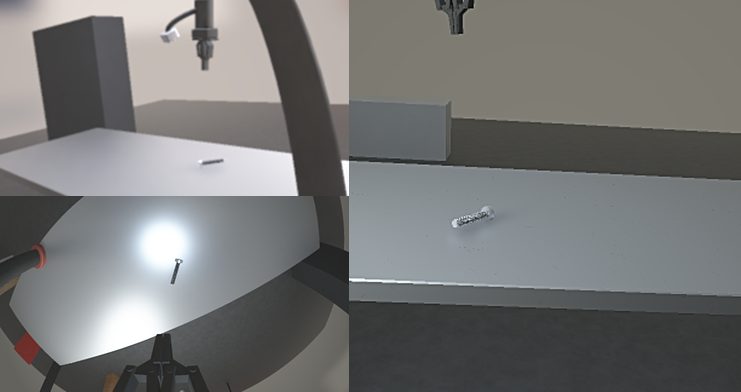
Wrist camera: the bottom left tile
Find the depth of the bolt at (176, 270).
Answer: 35.4 cm
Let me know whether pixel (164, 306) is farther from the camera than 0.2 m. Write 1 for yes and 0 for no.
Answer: 1
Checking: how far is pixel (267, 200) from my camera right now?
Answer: 28.4 cm
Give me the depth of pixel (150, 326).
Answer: 44.9 cm
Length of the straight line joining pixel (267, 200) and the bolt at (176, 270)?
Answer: 40.8 cm
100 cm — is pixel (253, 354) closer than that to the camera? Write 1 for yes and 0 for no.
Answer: 0
